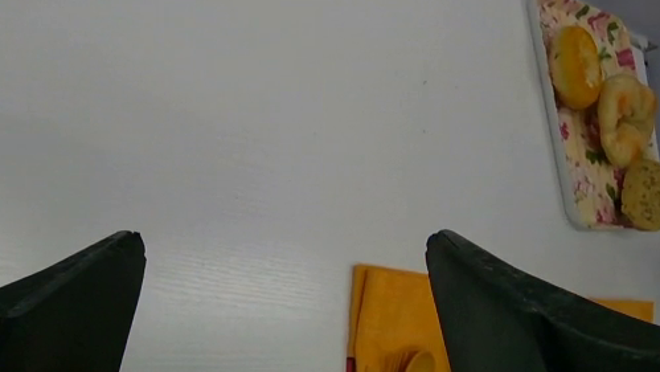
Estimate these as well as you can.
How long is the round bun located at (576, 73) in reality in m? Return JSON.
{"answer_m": 0.092}
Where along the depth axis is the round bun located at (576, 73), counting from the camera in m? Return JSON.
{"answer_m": 0.570}
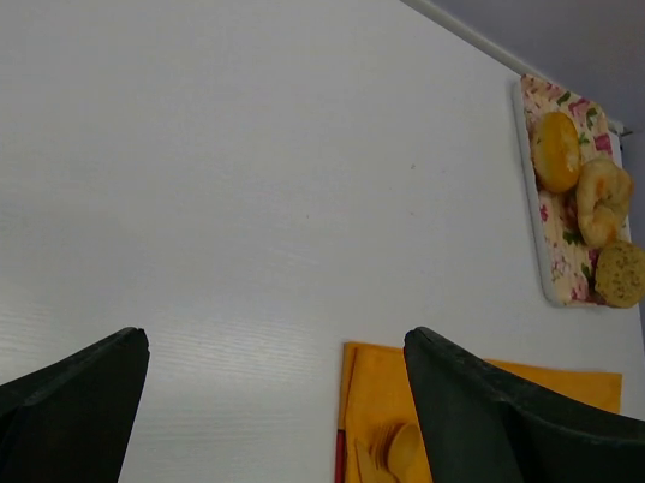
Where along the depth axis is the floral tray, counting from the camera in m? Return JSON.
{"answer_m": 0.584}
